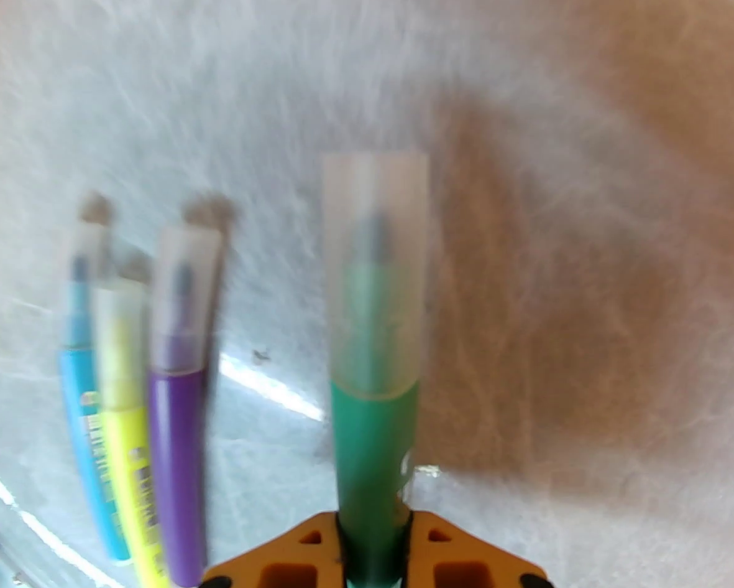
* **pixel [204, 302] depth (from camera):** 97 mm
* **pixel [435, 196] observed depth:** 90 mm
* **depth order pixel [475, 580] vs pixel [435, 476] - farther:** pixel [435, 476]
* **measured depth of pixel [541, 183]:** 87 mm
